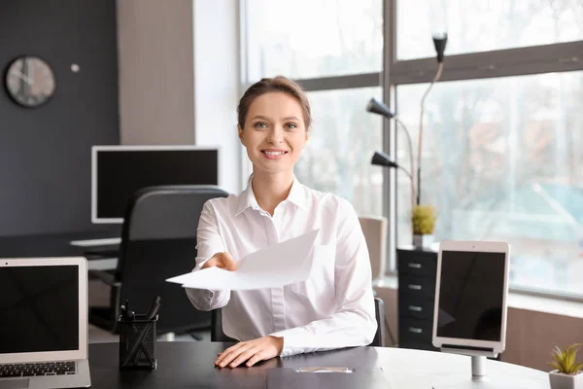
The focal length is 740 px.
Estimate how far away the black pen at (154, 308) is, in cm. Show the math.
Edges: (158, 295), (149, 320)
Real size across the view ~ 5.5 cm
Size in the image = sqrt((158 - 149)**2 + (320 - 295)**2) = 27 px
Depth = focal length * real size / size in the image = 740 * 5.5 / 27 = 150.7 cm
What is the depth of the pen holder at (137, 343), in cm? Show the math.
Edges: (137, 319), (137, 368)
Real size across the view ~ 10.4 cm
Size in the image = 368 - 319 = 49 px
Depth = focal length * real size / size in the image = 740 * 10.4 / 49 = 157.1 cm
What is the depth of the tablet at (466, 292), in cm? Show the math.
Edges: (474, 241), (468, 355)
Real size across the view ~ 22.4 cm
Size in the image = sqrt((474 - 468)**2 + (355 - 241)**2) = 114 px
Depth = focal length * real size / size in the image = 740 * 22.4 / 114 = 145.4 cm
